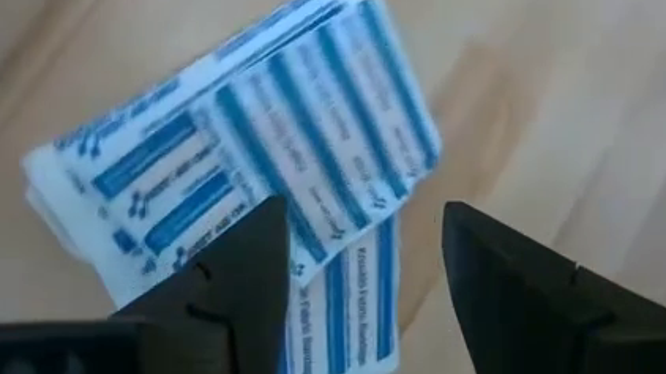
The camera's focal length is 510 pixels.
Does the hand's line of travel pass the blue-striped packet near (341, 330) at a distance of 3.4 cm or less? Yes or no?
No.
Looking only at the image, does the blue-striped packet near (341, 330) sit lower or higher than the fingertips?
In the image, the blue-striped packet near (341, 330) appears lower than the fingertips.
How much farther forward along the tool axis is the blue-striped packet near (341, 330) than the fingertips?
3.1 cm or so.
